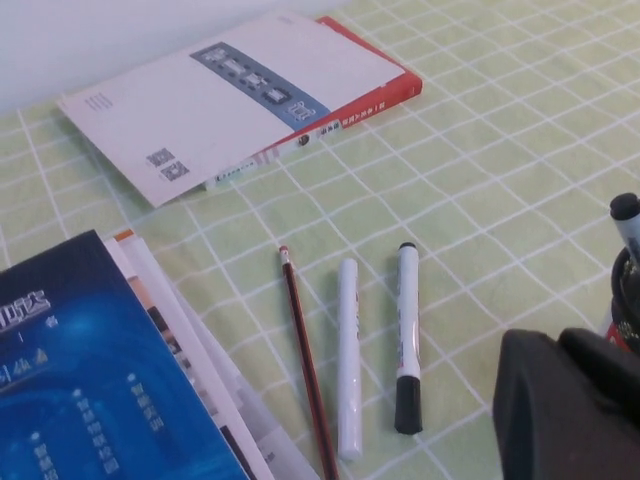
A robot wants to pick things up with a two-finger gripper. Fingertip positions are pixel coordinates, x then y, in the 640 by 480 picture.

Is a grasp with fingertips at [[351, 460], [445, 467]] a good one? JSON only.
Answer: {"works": false, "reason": "misses"}

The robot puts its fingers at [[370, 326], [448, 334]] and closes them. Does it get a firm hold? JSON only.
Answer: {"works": true}

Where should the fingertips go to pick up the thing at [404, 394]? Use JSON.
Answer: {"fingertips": [[381, 340], [436, 347]]}

